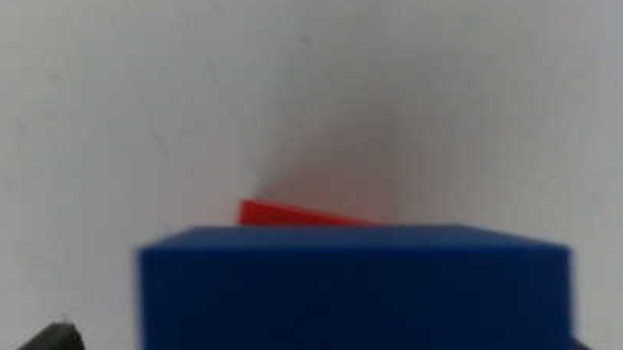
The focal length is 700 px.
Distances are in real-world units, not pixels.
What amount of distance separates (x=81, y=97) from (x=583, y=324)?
175 mm

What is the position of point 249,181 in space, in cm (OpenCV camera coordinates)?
(-2.0, 0.2, 22.4)

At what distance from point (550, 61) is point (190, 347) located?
178mm

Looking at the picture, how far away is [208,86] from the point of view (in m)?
0.22

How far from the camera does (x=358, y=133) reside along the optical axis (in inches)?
8.98

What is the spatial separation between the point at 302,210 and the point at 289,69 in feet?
0.15

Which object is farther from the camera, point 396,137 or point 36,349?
point 396,137

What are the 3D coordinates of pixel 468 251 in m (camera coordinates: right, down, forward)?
(0.021, 0.010, 0.096)

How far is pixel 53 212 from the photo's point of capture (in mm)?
218

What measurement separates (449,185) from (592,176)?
0.04m

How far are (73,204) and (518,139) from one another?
0.470ft

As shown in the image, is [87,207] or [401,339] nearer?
[401,339]

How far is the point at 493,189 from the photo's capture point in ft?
0.76

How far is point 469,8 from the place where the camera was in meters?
0.23

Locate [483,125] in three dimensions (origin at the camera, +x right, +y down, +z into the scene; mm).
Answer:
(55, -16, 231)

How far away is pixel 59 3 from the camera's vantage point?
0.22 m

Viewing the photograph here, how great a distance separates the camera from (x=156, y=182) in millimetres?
221

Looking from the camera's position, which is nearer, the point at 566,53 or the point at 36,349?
the point at 36,349

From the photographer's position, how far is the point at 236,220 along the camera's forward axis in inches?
8.81

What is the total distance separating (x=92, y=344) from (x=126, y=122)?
72 millimetres

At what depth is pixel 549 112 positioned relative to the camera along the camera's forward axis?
9.17 inches
